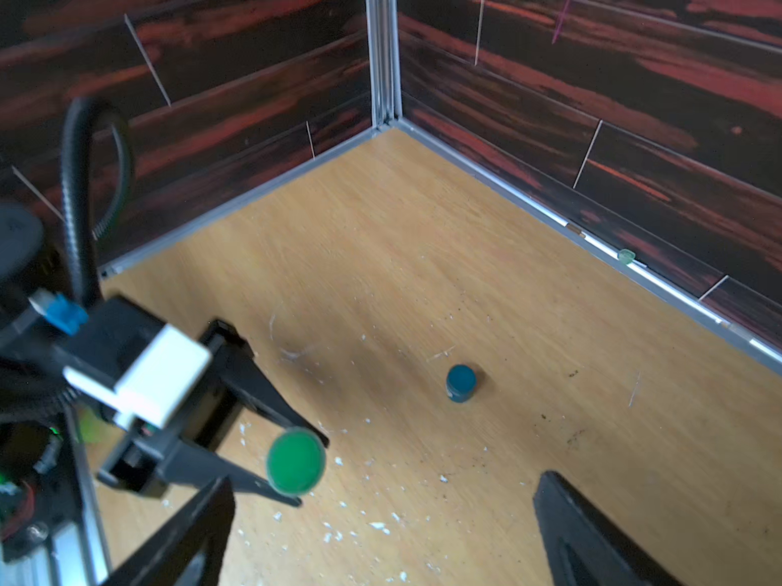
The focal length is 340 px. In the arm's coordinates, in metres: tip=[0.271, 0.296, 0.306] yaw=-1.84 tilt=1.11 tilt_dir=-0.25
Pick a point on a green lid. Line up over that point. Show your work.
Green lid: at (297, 452)
Spot straight below the gripper: (386, 552)
Gap right in the picture: about -0.046 m
Gap up in the picture: about 0.032 m
Picture right, in the arm's axes = (cos(yaw), sin(yaw)) = (cos(-1.84), sin(-1.84)) = (-0.266, -0.964)
Picture up, in the arm's axes = (-sin(yaw), cos(yaw)) = (0.964, -0.266)
Move = gap right * picture right + gap up * picture up = -0.046 * (-0.266, -0.964) + 0.032 * (0.964, -0.266) = (0.043, 0.036) m
Goal = tip + move = (0.271, 0.296) + (0.043, 0.036) = (0.314, 0.332) m
Length of the move = sqrt(0.043^2 + 0.036^2) = 0.056 m
Lined up already (within 0.02 m)? 0.056 >= 0.02, so no
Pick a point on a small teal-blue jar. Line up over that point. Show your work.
Small teal-blue jar: at (462, 379)
Spot straight below the gripper: (386, 552)
Gap right in the picture: about 0.089 m
Gap up in the picture: about 0.151 m
Picture right, in the arm's axes = (cos(yaw), sin(yaw)) = (cos(-1.84), sin(-1.84)) = (-0.266, -0.964)
Picture up, in the arm's axes = (-sin(yaw), cos(yaw)) = (0.964, -0.266)
Move = gap right * picture right + gap up * picture up = 0.089 * (-0.266, -0.964) + 0.151 * (0.964, -0.266) = (0.122, -0.126) m
Goal = tip + move = (0.271, 0.296) + (0.122, -0.126) = (0.393, 0.170) m
Length of the move = sqrt(0.122^2 + (-0.126)^2) = 0.175 m
Lined up already (within 0.02 m)? 0.175 >= 0.02, so no
